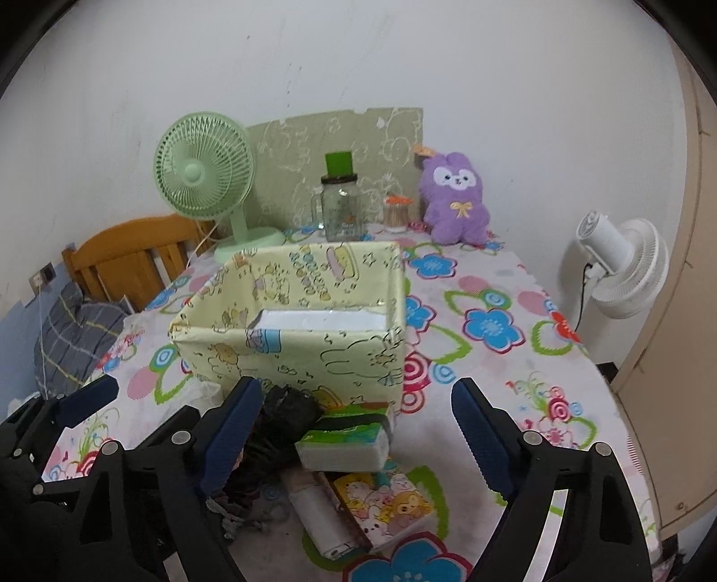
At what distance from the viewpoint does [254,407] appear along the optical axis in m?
0.103

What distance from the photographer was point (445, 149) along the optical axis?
1.766 feet

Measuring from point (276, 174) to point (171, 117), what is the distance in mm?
379

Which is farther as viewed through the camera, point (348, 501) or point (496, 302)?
point (496, 302)

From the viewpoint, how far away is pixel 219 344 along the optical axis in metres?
0.197

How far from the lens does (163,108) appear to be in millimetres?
468

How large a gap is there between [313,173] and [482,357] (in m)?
0.549

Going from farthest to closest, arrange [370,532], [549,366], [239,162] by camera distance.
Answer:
[239,162], [549,366], [370,532]

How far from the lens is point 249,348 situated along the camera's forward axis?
19.8cm

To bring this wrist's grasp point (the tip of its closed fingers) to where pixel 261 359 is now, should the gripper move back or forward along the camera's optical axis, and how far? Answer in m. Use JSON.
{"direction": "forward", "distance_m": 0.077}

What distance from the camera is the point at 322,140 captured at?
0.551 metres

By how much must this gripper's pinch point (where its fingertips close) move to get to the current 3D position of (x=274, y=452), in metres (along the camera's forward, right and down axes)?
(0.049, -0.061, 0.072)

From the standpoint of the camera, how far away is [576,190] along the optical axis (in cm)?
53.1

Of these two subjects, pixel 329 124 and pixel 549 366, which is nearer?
pixel 549 366

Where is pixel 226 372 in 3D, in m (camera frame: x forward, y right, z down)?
(0.218, -0.114, 0.058)

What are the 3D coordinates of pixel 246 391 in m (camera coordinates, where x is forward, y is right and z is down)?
(0.100, -0.043, 0.033)

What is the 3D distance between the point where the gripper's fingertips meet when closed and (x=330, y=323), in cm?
20.1

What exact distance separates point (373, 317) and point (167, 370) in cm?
27.8

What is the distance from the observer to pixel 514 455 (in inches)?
2.43

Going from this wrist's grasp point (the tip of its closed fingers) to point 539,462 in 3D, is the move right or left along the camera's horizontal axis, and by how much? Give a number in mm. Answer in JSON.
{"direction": "right", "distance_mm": 50}

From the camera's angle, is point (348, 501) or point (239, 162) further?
point (239, 162)

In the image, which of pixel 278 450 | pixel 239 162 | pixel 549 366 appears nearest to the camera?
pixel 278 450

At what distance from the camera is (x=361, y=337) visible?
178mm

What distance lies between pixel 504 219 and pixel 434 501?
2.204ft

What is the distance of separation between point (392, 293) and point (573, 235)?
29.33 inches

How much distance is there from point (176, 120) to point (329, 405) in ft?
2.614

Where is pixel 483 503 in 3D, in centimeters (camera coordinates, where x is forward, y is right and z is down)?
(15.1, 9.5, 14.6)
